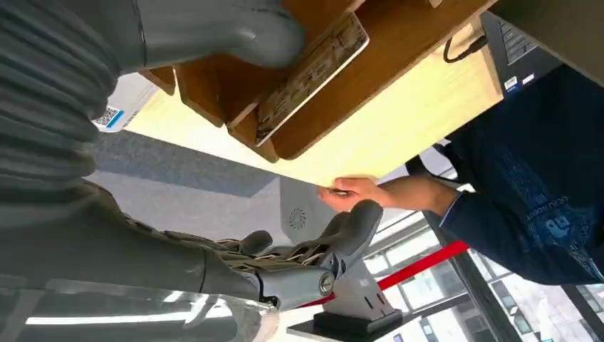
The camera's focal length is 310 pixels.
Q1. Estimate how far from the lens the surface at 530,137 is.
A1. Approximately 550mm.

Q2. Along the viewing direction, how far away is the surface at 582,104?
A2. Approximately 499mm.

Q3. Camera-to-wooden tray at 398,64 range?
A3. Approximately 127mm.

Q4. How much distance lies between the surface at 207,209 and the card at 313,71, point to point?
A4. Approximately 2161mm.

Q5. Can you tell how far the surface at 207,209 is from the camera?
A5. Approximately 2146mm.

